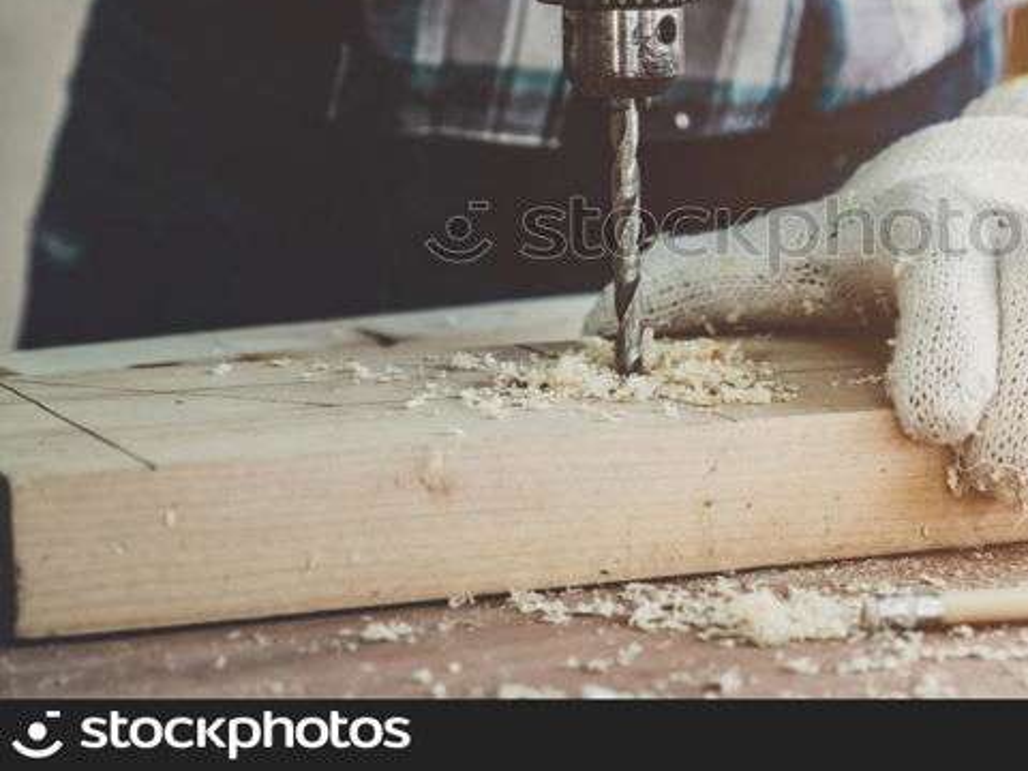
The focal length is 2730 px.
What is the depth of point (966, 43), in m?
0.938
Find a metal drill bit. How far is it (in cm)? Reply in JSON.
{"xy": [626, 234], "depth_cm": 72.2}
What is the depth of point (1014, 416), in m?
0.682
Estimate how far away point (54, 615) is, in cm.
63.6
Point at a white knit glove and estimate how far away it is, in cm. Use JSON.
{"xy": [1007, 292], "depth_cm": 69.8}
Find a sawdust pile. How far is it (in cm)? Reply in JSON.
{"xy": [598, 375], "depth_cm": 71.9}
